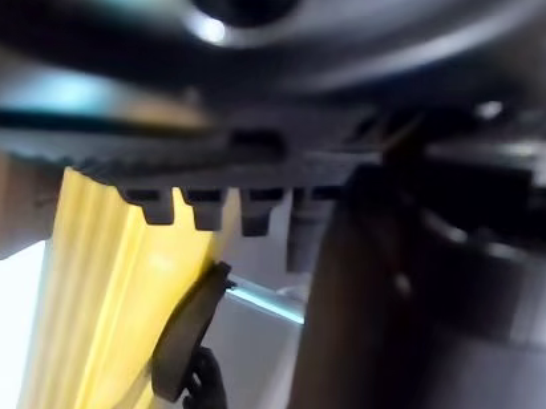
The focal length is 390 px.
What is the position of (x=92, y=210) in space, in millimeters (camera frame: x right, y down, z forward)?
(-99, 3, 211)

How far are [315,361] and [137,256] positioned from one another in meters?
0.208

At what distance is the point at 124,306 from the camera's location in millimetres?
258

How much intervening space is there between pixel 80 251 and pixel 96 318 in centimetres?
4.7

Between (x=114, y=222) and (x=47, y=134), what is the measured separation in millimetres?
165

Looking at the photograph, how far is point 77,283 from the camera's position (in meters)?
0.226

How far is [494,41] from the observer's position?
0.170ft

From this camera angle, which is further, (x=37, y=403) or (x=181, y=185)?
(x=37, y=403)

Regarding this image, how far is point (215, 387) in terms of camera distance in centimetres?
42.5

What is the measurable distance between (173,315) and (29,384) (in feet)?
0.700

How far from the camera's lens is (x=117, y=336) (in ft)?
0.896

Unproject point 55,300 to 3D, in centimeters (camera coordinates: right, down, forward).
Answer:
(-13.7, 6.0, 23.1)

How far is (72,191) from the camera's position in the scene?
209mm

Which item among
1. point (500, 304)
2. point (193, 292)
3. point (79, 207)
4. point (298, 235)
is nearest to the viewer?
point (500, 304)

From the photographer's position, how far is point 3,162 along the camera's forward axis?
1.493 ft

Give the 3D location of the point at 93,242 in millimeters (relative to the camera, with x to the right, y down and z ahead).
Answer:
(-102, 21, 217)

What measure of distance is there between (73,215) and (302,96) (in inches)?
7.70

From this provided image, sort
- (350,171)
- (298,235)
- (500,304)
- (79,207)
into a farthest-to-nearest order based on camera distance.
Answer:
(79,207)
(298,235)
(350,171)
(500,304)

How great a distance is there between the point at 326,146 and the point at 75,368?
264mm

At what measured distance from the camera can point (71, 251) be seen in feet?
0.720

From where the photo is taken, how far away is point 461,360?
0.044 meters

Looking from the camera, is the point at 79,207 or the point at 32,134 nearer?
the point at 32,134

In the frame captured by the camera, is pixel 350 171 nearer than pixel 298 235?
Yes
